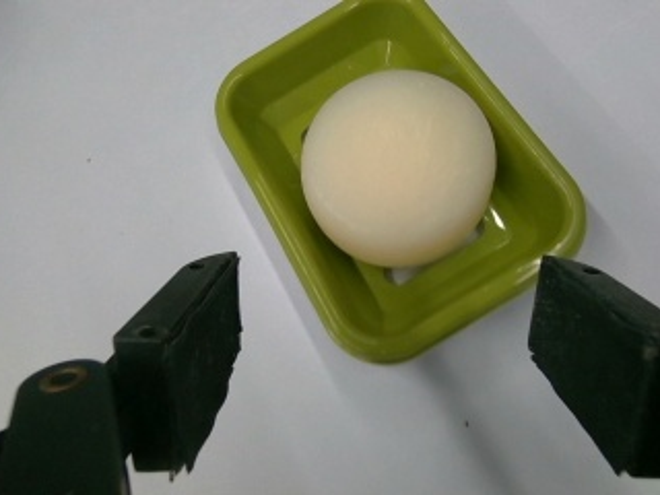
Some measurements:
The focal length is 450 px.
From the lens, the pale round soap at [399, 163] is about 14.1 centimetres away.
Of the spot at pixel [611, 50] and the green dish at [549, 211], the lower depth value goes to the green dish at [549, 211].
The spot at pixel [477, 122] appears at a camera distance of 14.4 centimetres.
The image puts the spot at pixel [71, 353] at a depth of 20.2 centimetres.
